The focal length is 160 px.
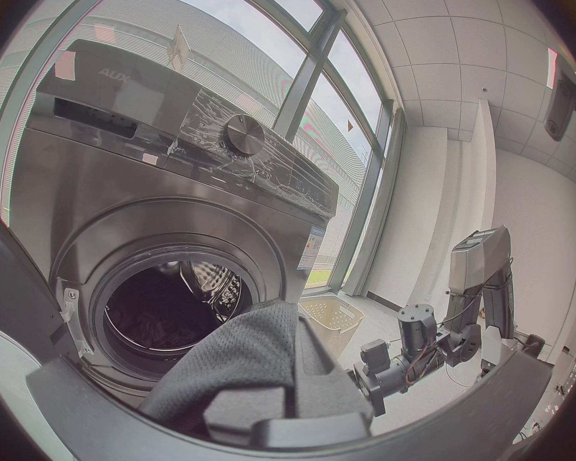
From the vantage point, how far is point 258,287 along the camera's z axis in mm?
331

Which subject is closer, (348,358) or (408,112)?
(348,358)

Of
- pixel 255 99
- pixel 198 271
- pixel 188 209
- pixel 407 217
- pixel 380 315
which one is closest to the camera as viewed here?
pixel 188 209

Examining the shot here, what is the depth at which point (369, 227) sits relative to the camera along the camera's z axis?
196.9 cm

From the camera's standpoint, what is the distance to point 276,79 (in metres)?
0.840

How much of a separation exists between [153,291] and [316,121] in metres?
1.412

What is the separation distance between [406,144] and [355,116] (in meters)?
1.258

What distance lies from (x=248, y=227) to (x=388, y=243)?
7.528 ft

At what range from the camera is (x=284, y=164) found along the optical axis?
275mm

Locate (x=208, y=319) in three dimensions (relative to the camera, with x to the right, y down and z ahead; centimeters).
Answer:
(-25.2, 28.6, 45.3)

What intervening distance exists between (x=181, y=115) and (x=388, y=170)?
2392 mm

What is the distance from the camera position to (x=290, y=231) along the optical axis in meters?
0.337

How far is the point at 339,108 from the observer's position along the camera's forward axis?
48.92 inches

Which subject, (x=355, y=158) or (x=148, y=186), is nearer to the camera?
(x=148, y=186)

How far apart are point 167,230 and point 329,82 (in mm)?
1606

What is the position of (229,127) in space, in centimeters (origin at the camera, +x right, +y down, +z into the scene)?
(-7.6, -13.5, 18.7)

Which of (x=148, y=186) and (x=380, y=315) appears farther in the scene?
(x=380, y=315)

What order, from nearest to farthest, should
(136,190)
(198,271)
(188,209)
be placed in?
(136,190)
(188,209)
(198,271)

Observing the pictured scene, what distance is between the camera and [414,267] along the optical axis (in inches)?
71.82

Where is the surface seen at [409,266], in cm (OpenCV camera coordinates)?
(161.1, 48.7, 185.9)

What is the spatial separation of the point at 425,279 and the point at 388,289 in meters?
0.582

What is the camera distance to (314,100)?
1031 millimetres

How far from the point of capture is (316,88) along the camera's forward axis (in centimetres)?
101.2
